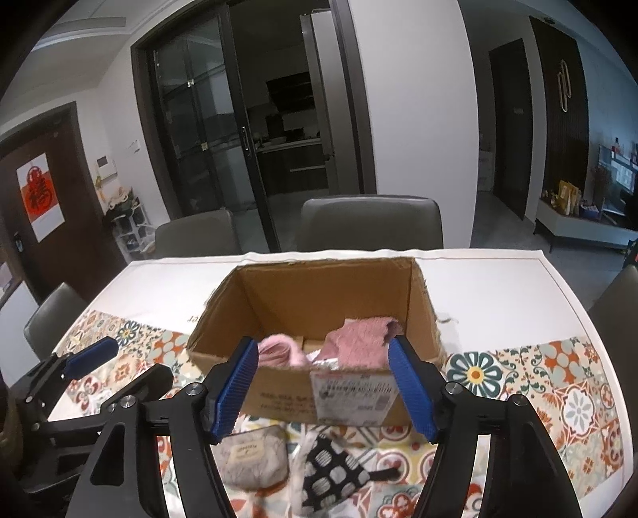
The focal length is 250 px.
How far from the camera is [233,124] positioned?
4.180 feet

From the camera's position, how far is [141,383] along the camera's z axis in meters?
0.097

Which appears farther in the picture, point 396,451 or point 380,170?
point 380,170

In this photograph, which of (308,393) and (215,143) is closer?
(308,393)

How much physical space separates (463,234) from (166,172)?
7.008 feet

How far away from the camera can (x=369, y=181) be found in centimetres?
126.2

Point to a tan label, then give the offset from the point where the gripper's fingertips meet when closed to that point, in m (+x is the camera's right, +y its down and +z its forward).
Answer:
(253,458), offset (-0.081, 0.177, 0.089)

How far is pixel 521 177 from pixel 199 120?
3135mm

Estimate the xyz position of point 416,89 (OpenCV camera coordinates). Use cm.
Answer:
(46.5, -91.4, 89.0)

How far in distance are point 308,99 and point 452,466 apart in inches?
142.47

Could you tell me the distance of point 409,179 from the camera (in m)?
1.199

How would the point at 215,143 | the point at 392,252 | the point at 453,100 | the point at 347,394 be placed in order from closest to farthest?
the point at 347,394, the point at 392,252, the point at 453,100, the point at 215,143

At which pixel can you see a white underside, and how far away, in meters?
(300, 473), 0.174 meters

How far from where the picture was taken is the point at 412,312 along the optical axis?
28.8 cm

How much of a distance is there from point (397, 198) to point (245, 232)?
1450 mm

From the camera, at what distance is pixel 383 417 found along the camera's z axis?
227 millimetres

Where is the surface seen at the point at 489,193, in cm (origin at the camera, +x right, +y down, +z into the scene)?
(233.8, -113.5, 273.4)

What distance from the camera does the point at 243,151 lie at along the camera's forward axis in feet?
4.423

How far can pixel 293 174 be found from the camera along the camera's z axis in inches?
126.06

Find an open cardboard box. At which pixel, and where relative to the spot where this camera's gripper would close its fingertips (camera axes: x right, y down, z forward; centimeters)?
(279, 395), offset (-4.2, 7.9, 8.4)
